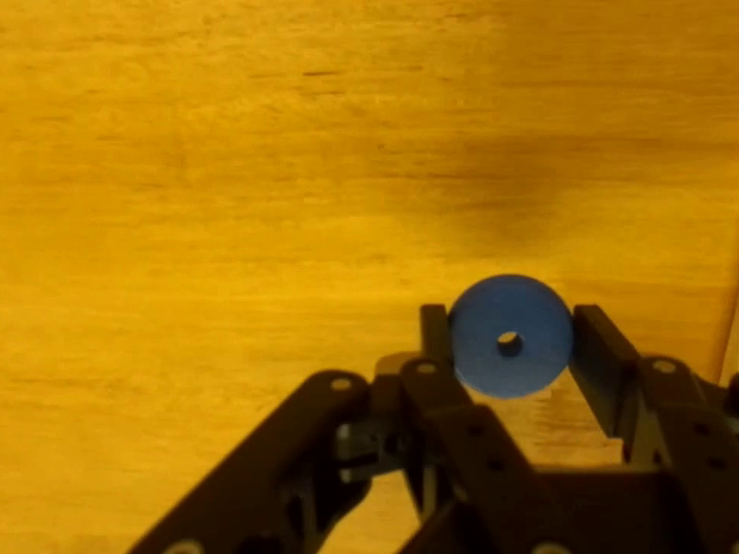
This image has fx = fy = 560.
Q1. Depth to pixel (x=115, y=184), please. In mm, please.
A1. 211

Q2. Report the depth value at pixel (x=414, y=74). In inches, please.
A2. 7.3

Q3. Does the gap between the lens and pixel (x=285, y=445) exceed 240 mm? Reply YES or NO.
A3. NO.

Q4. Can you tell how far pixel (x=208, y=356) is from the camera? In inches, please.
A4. 8.9

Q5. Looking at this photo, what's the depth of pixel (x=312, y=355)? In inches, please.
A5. 8.6

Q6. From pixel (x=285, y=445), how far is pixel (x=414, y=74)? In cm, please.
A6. 13.1

